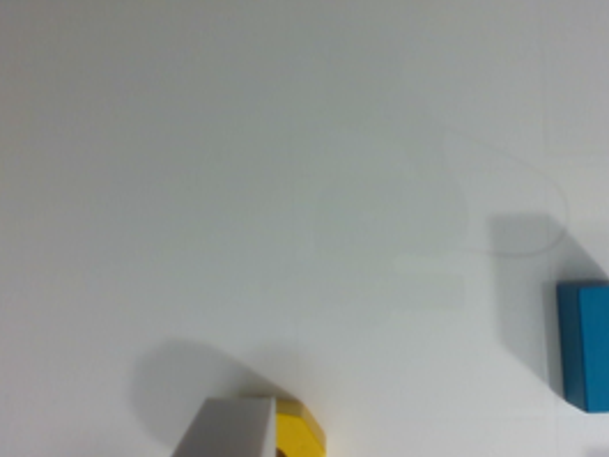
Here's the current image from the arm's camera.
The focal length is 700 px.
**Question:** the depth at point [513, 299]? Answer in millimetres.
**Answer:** 364

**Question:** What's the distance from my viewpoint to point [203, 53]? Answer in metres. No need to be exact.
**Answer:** 0.37

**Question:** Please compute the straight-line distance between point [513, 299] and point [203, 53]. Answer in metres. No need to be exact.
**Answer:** 0.21

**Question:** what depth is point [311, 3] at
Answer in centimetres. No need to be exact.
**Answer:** 37

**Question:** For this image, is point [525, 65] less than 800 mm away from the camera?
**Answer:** yes

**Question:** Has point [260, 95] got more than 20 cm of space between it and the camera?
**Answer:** yes

